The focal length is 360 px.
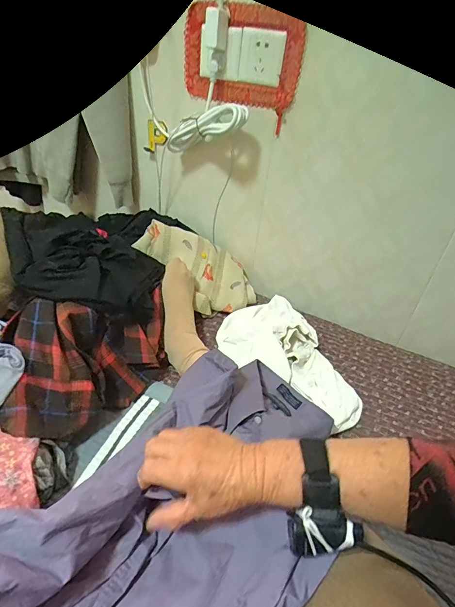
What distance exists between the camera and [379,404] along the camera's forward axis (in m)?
0.668

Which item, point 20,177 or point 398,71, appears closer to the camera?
point 398,71

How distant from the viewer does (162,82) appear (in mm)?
788

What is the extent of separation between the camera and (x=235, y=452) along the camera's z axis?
0.376m

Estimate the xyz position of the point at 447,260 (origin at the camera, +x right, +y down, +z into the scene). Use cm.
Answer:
(39.8, -7.8, 65.3)

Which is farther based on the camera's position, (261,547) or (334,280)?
(334,280)

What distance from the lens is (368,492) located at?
0.331 meters

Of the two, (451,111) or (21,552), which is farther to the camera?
(451,111)

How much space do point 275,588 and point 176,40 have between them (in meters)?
0.907

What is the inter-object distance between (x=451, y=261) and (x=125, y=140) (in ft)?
2.468

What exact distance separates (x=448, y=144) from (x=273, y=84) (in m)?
0.381

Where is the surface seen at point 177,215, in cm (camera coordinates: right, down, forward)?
(-13.0, -23.0, 94.5)

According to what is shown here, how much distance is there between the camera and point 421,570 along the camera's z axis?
1.560ft

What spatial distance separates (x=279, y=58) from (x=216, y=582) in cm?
82.8

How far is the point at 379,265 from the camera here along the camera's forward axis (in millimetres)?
783

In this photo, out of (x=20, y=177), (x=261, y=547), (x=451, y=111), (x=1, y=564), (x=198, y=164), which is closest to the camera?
(x=1, y=564)

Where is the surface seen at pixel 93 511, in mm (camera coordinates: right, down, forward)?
(-135, 210, 366)

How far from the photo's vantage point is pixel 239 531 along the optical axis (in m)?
0.408

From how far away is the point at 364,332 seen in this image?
0.906 metres

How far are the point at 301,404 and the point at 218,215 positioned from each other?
1.680ft

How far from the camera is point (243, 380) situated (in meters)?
0.597

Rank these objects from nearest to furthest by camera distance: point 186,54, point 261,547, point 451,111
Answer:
point 261,547, point 451,111, point 186,54

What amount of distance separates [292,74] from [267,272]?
0.429m
